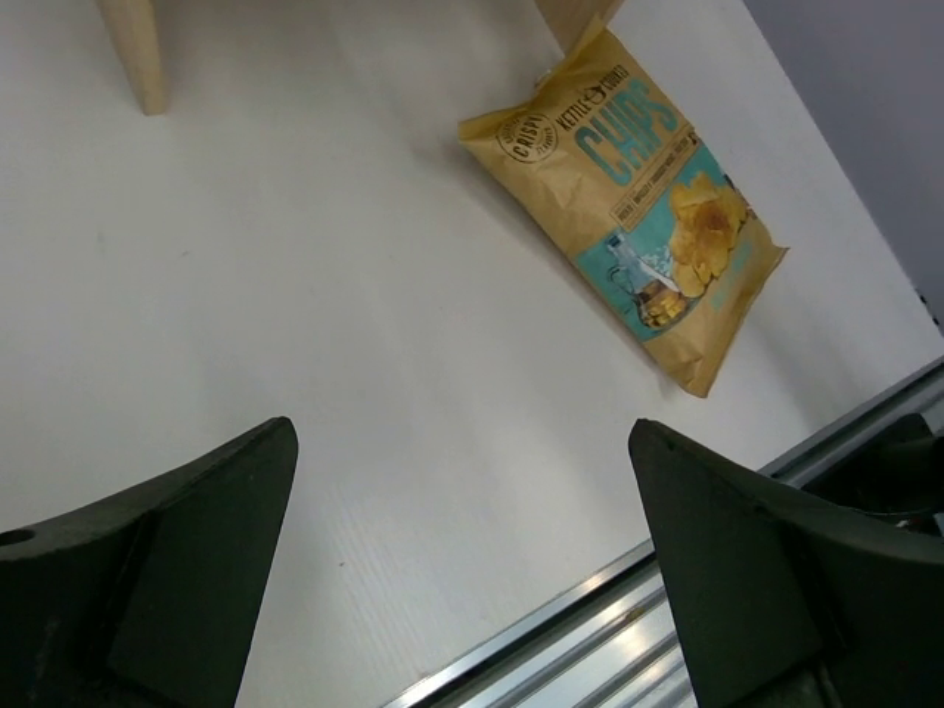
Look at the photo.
(1) The bag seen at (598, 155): how far in front of the fingers, along the direction the hand points, in inches? Format: JSON
Solution: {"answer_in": 12.1}
(2) Which direction, left or right, aligns the end effector with the bag? Format: JSON
Solution: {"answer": "right"}
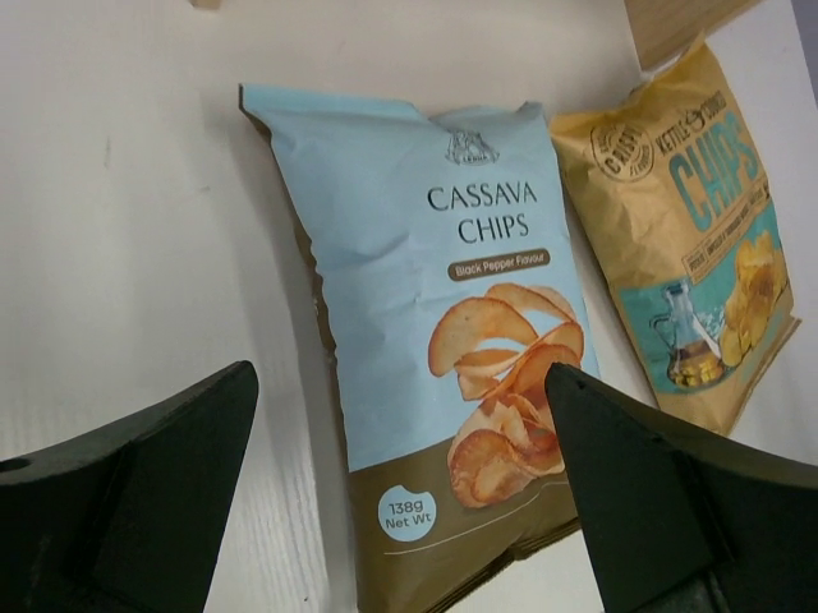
(3) The bag seen at (432, 217): how far in front of the fingers, along the direction the hand points, in inches? Format: JSON
Solution: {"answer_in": 3.8}
(4) Which direction, left or right, aligns the end effector with the bag seen at (432, 217)? Format: JSON
Solution: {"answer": "right"}
